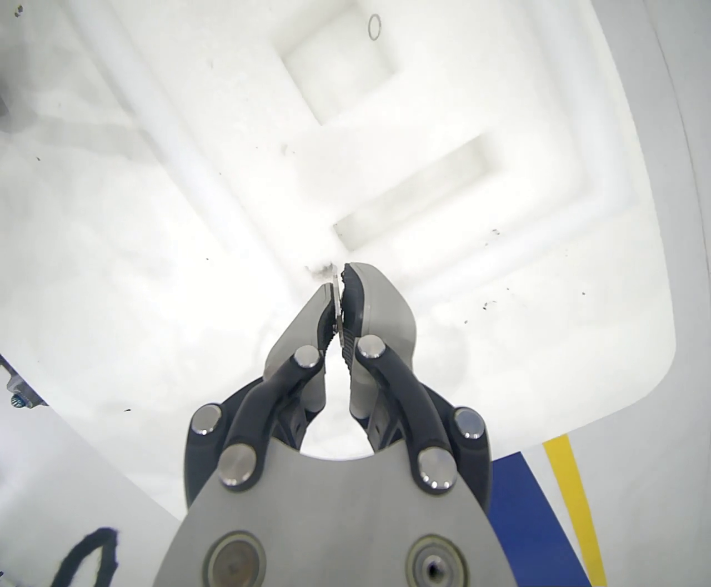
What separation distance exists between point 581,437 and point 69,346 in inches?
61.20

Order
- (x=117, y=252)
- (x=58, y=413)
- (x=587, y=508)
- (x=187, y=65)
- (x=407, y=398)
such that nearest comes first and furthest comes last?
1. (x=407, y=398)
2. (x=187, y=65)
3. (x=117, y=252)
4. (x=58, y=413)
5. (x=587, y=508)

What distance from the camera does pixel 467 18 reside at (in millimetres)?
109

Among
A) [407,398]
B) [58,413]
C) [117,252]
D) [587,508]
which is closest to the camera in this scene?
[407,398]

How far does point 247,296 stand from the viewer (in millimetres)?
205

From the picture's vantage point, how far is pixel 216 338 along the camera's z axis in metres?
0.22

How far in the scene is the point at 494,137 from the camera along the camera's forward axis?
126 mm

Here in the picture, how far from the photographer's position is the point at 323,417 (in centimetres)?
24.4

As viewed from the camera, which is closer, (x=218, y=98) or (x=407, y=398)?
(x=407, y=398)

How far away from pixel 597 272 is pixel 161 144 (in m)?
0.31

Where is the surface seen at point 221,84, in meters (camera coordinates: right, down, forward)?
(-0.063, -0.102, 0.130)

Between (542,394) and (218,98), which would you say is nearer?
(218,98)

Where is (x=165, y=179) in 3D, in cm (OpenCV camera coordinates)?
(-12.4, -7.2, 17.8)

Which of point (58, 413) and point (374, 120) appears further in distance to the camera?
point (58, 413)

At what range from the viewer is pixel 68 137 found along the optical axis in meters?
0.17

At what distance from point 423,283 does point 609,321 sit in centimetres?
15.9

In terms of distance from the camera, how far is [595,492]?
110.2 centimetres

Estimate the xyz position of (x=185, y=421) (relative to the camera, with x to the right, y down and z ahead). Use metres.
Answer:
(-0.161, 0.138, 0.262)

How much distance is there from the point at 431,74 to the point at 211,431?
16.6 centimetres

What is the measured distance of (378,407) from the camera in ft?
0.27

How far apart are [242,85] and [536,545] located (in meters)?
0.46

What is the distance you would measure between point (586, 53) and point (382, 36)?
0.314 feet

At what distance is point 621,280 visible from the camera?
0.567 ft
